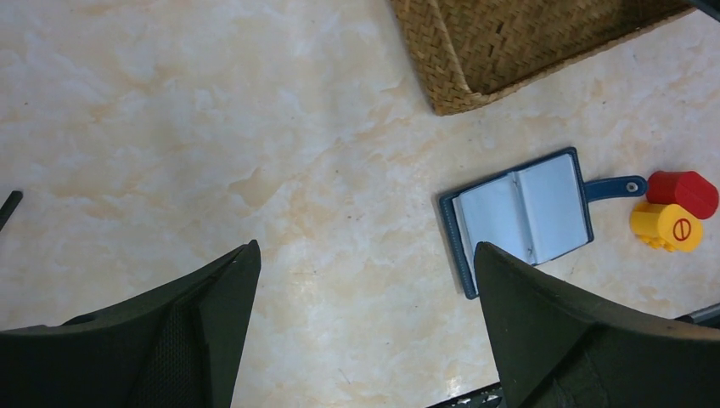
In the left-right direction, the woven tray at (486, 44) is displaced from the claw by 110 mm to the right.
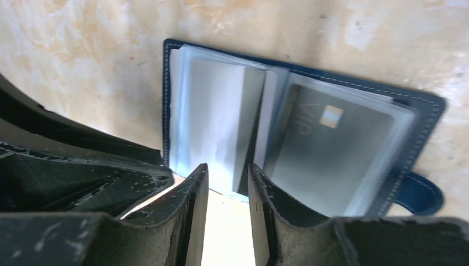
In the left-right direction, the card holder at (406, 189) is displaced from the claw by 97 mm to the right.
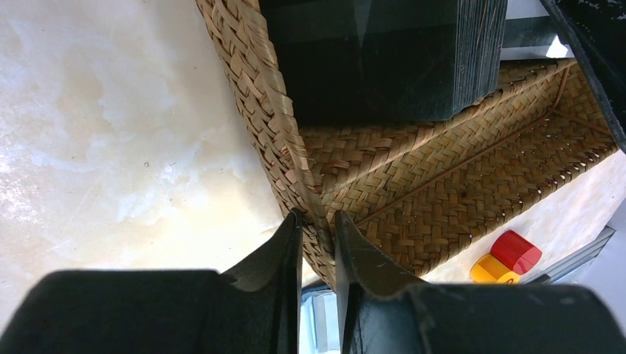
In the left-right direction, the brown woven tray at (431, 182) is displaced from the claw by 82 mm to the right.
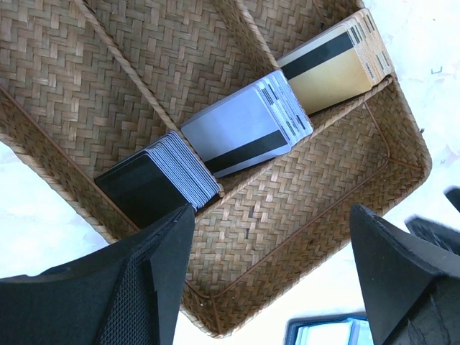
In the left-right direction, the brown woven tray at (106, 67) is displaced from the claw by 132 mm to the left.
